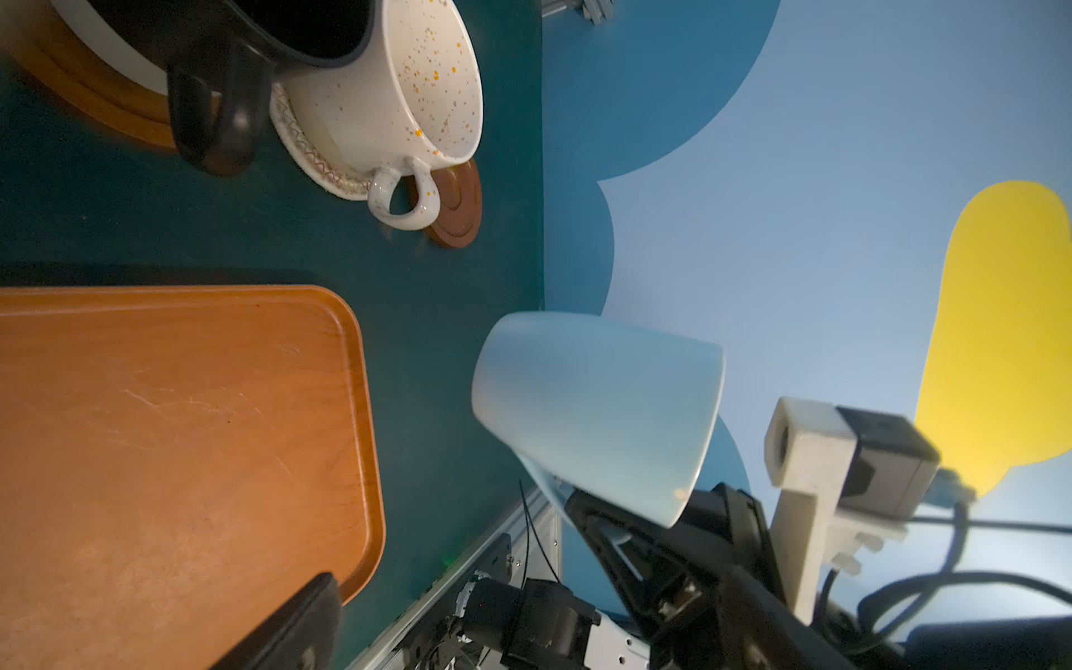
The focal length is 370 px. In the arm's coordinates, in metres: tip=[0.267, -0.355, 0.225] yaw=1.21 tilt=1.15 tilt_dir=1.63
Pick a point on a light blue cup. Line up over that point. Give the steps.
Light blue cup: pixel (597, 394)
Going straight down, the gripper lands at: (137, 464)
Error right in the image ≈ 0.077 m
Error up in the image ≈ 0.033 m
Image right, in the arm's axes = (cos(yaw), sin(yaw)) = (cos(1.21), sin(1.21)) = (0.353, 0.936)
Image up, in the arm's axes = (-sin(yaw), cos(yaw)) = (-0.936, 0.353)
Move = error right * image right + error up * image up = 0.077 * (0.353, 0.936) + 0.033 * (-0.936, 0.353) = (-0.004, 0.084) m
New position = tip + move = (0.267, -0.355) + (-0.004, 0.084) = (0.263, -0.271) m
Length of the move = sqrt((-0.004)^2 + 0.084^2) = 0.084 m
Lined up already (within 0.02 m)? 0.084 >= 0.02, so no
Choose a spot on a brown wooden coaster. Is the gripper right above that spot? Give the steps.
Brown wooden coaster: pixel (455, 226)
Going straight down, the gripper lands at: (137, 464)
Error right in the image ≈ 0.244 m
Error up in the image ≈ 0.160 m
Image right, in the arm's axes = (cos(yaw), sin(yaw)) = (cos(1.21), sin(1.21)) = (0.353, 0.936)
Image up, in the arm's axes = (-sin(yaw), cos(yaw)) = (-0.936, 0.353)
Move = error right * image right + error up * image up = 0.244 * (0.353, 0.936) + 0.160 * (-0.936, 0.353) = (-0.064, 0.285) m
New position = tip + move = (0.267, -0.355) + (-0.064, 0.285) = (0.203, -0.070) m
Length of the move = sqrt((-0.064)^2 + 0.285^2) = 0.292 m
Lined up (within 0.02 m)? 0.292 >= 0.02, so no
